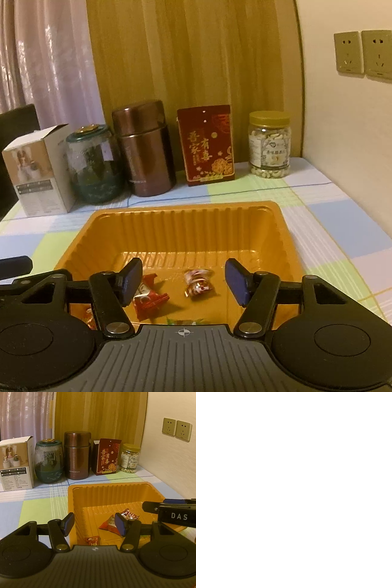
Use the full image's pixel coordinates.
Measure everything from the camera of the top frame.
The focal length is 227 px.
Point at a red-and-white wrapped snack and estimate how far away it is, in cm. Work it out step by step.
Pixel: (196, 280)
Endpoints: (185, 283), (210, 282)
Span in the image = √((210 − 185)² + (283 − 282)²) = 25 px
Actual span ≈ 2.9 cm
Depth = focal length × actual span ÷ span in the image = 227 × 2.9 ÷ 25 = 26.3 cm
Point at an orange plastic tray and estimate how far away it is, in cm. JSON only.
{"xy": [184, 207], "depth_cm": 30.3}
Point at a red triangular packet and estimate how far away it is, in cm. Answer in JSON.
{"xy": [150, 296], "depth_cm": 22.4}
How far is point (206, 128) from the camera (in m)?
0.420
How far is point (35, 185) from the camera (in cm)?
41.8
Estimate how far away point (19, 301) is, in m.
0.061
